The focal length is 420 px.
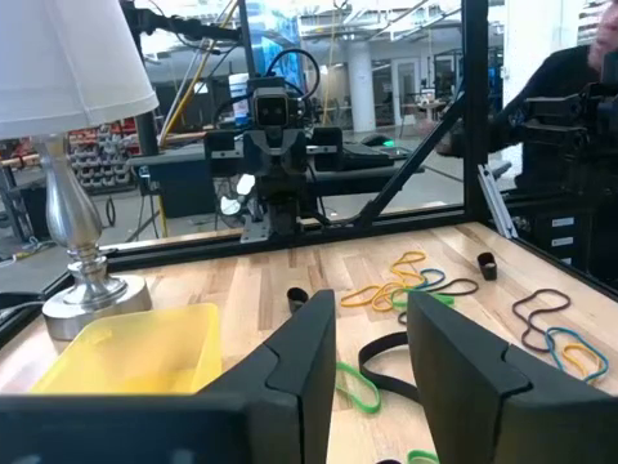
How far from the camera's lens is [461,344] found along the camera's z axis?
0.239 feet

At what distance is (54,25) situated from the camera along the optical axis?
415mm

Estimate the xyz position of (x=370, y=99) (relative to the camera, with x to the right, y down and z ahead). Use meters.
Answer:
(0.546, -1.168, 3.671)

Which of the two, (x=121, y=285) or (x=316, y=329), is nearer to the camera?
(x=316, y=329)

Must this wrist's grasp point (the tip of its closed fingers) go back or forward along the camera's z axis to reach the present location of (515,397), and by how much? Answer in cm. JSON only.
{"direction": "back", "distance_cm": 5.3}

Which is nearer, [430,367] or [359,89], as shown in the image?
[430,367]

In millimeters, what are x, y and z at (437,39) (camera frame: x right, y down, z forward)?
(1091, -1635, 3477)

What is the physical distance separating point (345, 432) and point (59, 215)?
38.5cm

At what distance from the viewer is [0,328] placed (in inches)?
17.74

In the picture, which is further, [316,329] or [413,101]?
[413,101]

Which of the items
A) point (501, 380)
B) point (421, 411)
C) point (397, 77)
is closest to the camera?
point (501, 380)

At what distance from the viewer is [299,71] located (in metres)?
0.59

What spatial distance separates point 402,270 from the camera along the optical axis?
1.513 feet

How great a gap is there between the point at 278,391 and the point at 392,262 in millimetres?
431

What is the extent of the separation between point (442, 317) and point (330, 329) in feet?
0.08

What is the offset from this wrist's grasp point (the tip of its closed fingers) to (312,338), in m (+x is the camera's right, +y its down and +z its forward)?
(-0.016, -0.001, -0.032)

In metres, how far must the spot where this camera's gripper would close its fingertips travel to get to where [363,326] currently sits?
0.27

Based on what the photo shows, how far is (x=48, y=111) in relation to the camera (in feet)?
1.38

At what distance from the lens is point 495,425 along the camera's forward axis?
5.8 cm

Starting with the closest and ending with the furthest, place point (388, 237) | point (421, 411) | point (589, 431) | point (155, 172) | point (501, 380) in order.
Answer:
1. point (589, 431)
2. point (501, 380)
3. point (421, 411)
4. point (388, 237)
5. point (155, 172)

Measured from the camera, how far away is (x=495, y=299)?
1.253 feet

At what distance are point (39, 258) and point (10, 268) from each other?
6.70 inches

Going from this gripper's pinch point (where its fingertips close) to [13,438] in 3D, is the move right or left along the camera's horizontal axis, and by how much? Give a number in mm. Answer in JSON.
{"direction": "left", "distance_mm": 42}

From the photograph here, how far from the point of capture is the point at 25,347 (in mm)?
411

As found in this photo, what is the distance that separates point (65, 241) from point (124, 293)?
8.4 cm

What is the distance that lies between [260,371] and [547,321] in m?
0.35

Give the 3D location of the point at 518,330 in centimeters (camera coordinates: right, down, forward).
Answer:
(17.6, 8.3, 33.8)
